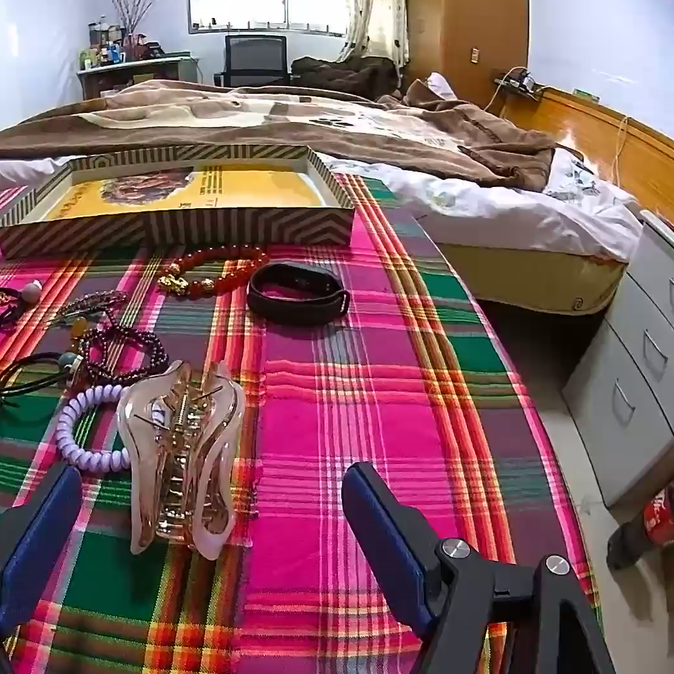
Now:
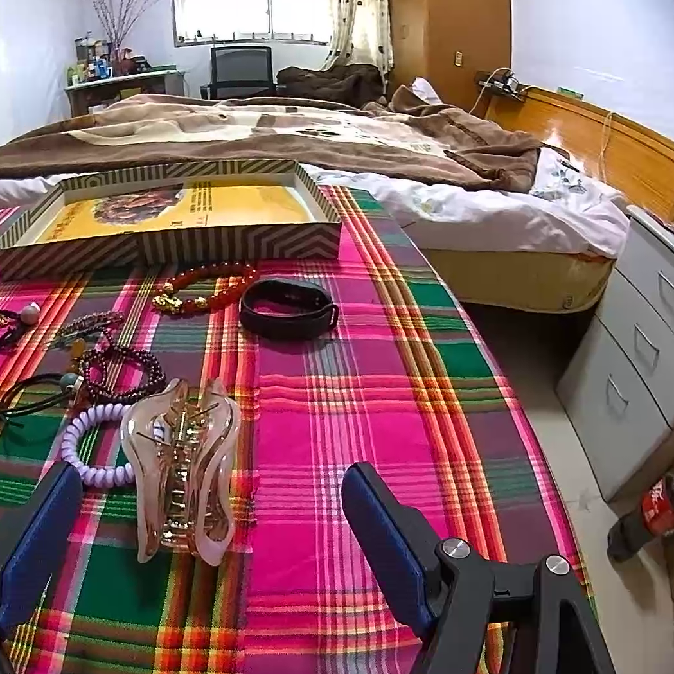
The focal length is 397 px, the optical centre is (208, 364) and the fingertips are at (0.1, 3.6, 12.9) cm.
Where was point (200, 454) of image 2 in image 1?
[200, 440]
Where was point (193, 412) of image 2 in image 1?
[195, 395]
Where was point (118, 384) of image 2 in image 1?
[119, 365]
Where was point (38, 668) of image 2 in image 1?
[23, 660]
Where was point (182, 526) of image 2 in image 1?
[179, 516]
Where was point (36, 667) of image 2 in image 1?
[22, 659]
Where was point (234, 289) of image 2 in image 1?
[242, 272]
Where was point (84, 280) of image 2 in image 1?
[89, 259]
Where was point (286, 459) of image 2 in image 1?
[291, 448]
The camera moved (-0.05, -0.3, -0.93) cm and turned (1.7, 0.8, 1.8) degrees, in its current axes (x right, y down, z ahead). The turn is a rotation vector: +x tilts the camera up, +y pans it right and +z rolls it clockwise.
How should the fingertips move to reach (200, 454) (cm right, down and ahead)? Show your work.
In image 1: (200, 440)
Lens distortion: small
With the camera's turn undone = (200, 440) rotated by (-1.7, -0.8, -1.8) degrees = (197, 453)
Parallax in x = 197 - 200 = -3 px, too small to triangulate
Depth ~ 14.2 cm
Right of the camera = (x - centre x) * depth / focal length = (200 - 208) * 14.2 / 397 = -0.3 cm
Down from the camera = (y - centre y) * depth / focal length = (454 - 364) * 14.2 / 397 = 3.2 cm
Offset = (right, down, depth) - fingertips = (-0.3, 3.2, 14.2) - (0.1, 3.6, 12.9) = (-0.4, -0.4, 1.3) cm
If I closed now, would that point be between the fingertips? maybe
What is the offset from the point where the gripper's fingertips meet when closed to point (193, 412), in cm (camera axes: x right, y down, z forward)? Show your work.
In image 1: (195, 395)
Lens distortion: small
With the camera's turn undone = (195, 395) rotated by (-1.7, -0.8, -1.8) degrees = (191, 407)
Parallax in y = 407 - 412 = -5 px, too small to triangulate
Depth ~ 15.3 cm
Right of the camera = (x - centre x) * depth / focal length = (193 - 208) * 15.3 / 397 = -0.6 cm
Down from the camera = (y - centre y) * depth / focal length = (412 - 364) * 15.3 / 397 = 1.8 cm
Offset = (right, down, depth) - fingertips = (-0.6, 1.8, 15.3) - (0.1, 3.6, 12.9) = (-0.7, -1.8, 2.4) cm
If I closed now, would that point be between the fingertips? no
